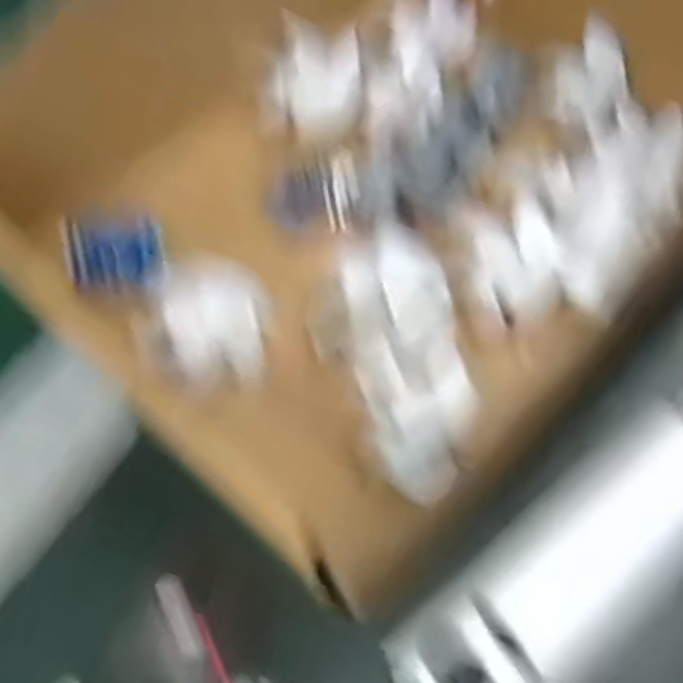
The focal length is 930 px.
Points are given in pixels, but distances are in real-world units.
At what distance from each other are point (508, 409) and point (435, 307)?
41 millimetres

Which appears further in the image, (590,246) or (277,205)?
(277,205)

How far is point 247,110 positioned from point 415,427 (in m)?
0.140

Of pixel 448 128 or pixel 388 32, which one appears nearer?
pixel 448 128

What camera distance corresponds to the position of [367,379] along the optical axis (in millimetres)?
282

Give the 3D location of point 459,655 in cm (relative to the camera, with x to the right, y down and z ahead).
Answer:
(3.1, 8.1, 24.6)

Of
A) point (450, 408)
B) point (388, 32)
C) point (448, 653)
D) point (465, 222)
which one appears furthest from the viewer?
point (388, 32)

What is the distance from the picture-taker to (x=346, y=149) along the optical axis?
33.5 cm

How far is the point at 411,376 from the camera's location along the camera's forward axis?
282 millimetres

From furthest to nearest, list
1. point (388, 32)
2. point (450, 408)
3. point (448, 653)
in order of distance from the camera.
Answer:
1. point (388, 32)
2. point (450, 408)
3. point (448, 653)

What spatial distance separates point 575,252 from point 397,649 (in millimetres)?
131

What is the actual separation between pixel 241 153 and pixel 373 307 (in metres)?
0.089

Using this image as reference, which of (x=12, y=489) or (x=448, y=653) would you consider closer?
(x=448, y=653)

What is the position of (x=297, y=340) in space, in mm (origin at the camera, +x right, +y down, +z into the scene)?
(-13, -1, 303)

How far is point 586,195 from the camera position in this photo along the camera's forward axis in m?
0.300

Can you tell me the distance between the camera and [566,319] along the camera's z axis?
11.07 inches

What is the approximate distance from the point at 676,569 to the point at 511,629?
1.88 inches

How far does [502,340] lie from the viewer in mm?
286

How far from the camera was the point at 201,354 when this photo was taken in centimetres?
30.2

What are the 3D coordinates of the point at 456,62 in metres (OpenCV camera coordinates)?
(0.042, -0.102, 0.334)

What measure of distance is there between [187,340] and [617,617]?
0.154m

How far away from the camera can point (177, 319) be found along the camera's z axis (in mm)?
307

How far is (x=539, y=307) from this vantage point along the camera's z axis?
0.288 m
